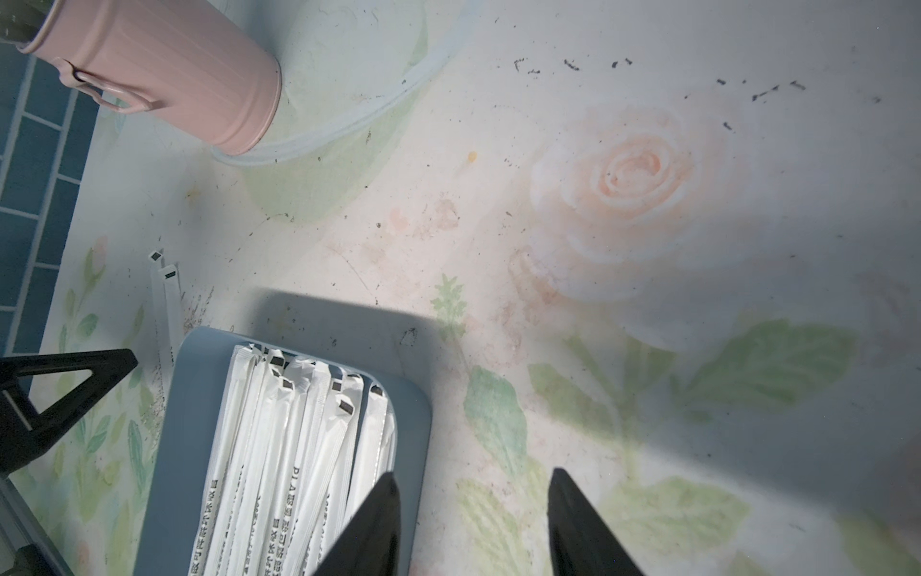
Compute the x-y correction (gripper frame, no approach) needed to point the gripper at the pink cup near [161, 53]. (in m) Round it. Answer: The in-plane displacement from the gripper axis to the pink cup near [161, 53] amounts to 0.20 m to the left and 0.13 m up.
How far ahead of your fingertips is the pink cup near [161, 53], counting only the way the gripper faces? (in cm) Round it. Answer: About 19 cm, forward only.
